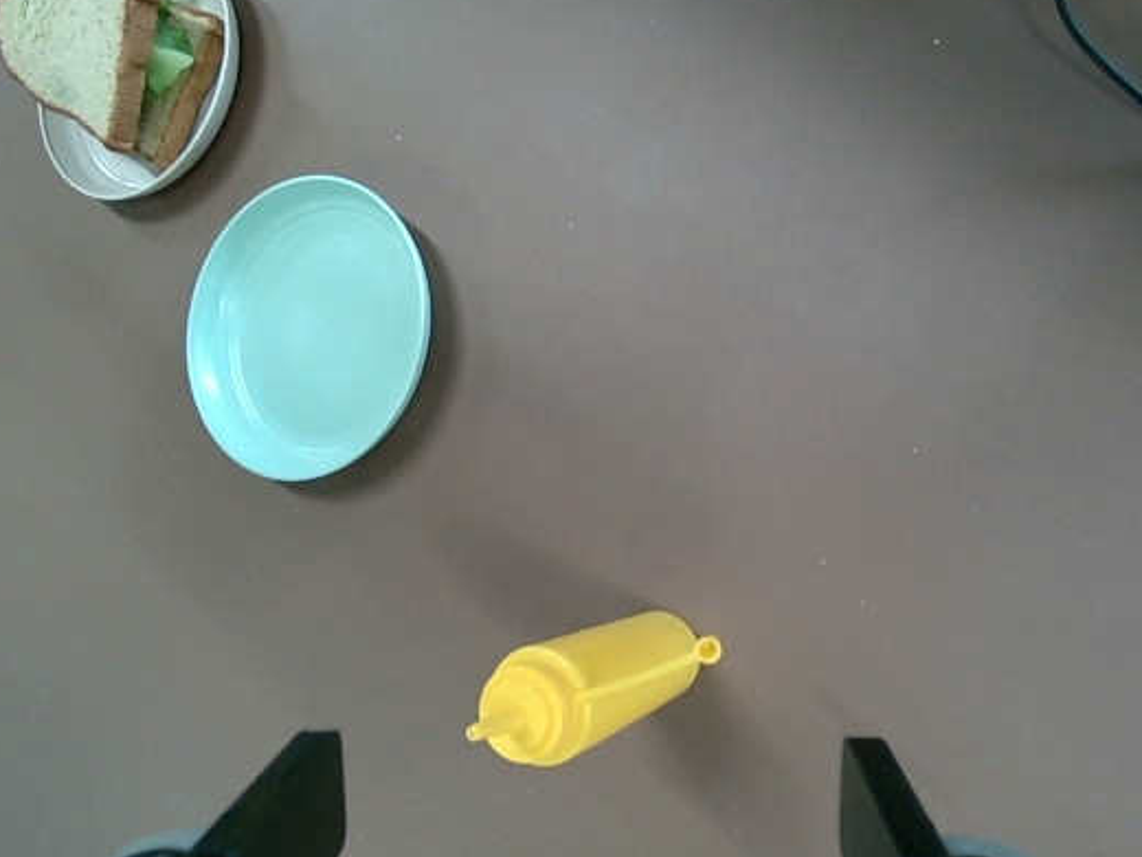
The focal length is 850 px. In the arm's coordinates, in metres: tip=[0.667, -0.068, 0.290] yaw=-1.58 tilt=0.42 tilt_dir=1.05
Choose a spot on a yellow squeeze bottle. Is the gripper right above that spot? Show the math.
Yellow squeeze bottle: at (558, 695)
Going straight down, the gripper lands at: (838, 605)
Gap right in the picture: about -0.084 m
Gap up in the picture: about -0.021 m
Picture right, in the arm's axes = (cos(yaw), sin(yaw)) = (cos(-1.58), sin(-1.58)) = (-0.009, -1.000)
Picture up, in the arm's axes = (-sin(yaw), cos(yaw)) = (1.000, -0.009)
Move = gap right * picture right + gap up * picture up = -0.084 * (-0.009, -1.000) + (-0.021) * (1.000, -0.009) = (-0.020, 0.084) m
New position = tip + move = (0.667, -0.068) + (-0.020, 0.084) = (0.647, 0.016) m
Distance to move = sqrt((-0.020)^2 + 0.084^2) = 0.086 m
Lined up (within 0.02 m)? 0.086 >= 0.02, so no
